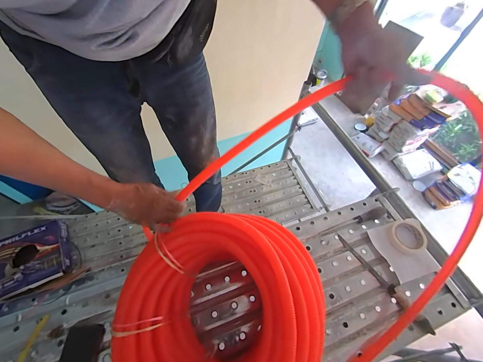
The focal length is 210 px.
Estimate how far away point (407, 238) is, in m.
0.65
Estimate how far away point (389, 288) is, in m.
0.59
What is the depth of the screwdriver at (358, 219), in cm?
69.3
